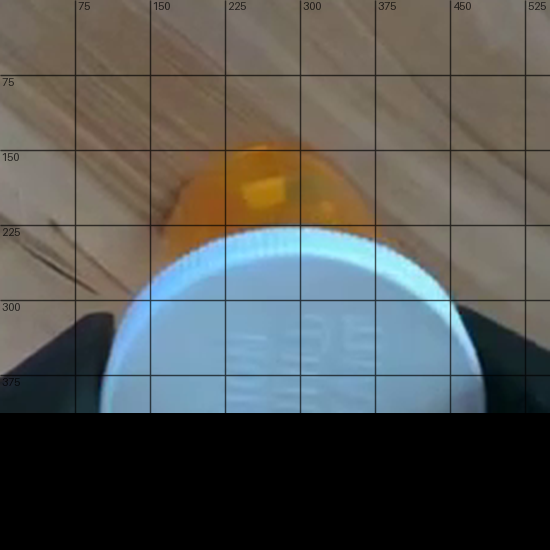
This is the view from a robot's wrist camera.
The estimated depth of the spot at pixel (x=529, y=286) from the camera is 15.7 cm.
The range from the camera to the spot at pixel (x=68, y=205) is 14.8 cm.
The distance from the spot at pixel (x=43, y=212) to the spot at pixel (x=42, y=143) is 1.4 cm.
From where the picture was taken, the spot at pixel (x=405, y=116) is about 14.6 cm away.
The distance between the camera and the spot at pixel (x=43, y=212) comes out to 14.8 cm.
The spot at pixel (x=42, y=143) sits 14.4 cm from the camera.
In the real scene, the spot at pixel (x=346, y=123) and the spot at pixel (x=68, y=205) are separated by 5.5 cm, point to point.
